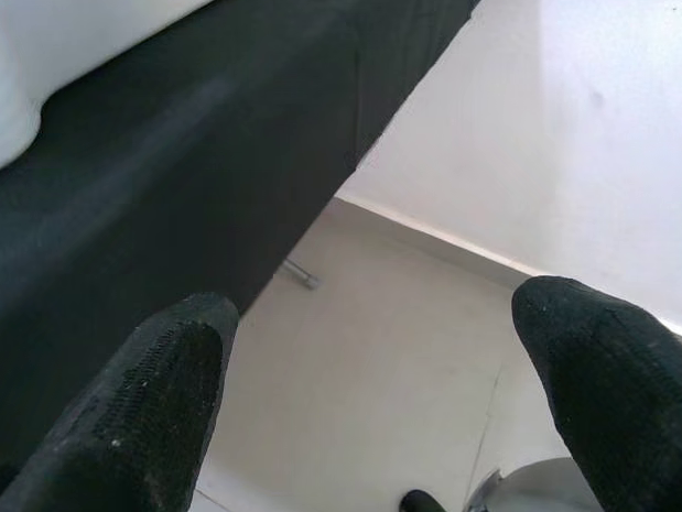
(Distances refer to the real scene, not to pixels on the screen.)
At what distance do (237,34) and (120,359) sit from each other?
0.20 meters

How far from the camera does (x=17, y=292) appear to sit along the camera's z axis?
14.6cm

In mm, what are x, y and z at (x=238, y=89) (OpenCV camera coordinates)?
(-47, -77, 207)

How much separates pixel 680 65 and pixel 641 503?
2.345 feet

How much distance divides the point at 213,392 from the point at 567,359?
6.4cm

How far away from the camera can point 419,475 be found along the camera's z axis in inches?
32.58

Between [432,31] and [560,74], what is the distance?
0.37 meters

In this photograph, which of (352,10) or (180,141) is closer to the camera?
(180,141)

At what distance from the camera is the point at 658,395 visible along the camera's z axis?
60mm

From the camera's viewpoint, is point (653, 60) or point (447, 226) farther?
point (447, 226)

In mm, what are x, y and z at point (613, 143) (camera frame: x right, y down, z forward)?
(416, -172, 676)

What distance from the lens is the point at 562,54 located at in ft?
2.10

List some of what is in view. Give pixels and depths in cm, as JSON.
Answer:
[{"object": "wall skirting", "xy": [430, 231], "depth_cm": 99.2}]

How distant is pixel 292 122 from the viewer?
24.5 centimetres

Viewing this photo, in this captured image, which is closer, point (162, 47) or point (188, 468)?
point (188, 468)

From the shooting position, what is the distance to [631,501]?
65 mm

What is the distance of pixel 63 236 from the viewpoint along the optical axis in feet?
0.51

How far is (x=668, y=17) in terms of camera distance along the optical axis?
556 mm
